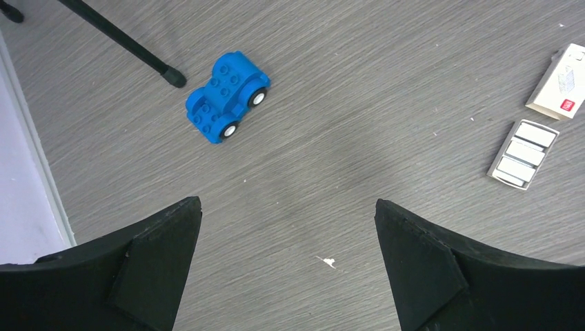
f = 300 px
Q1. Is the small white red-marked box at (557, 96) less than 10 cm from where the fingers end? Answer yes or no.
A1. no

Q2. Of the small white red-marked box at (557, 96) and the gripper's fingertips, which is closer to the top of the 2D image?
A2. the small white red-marked box at (557, 96)

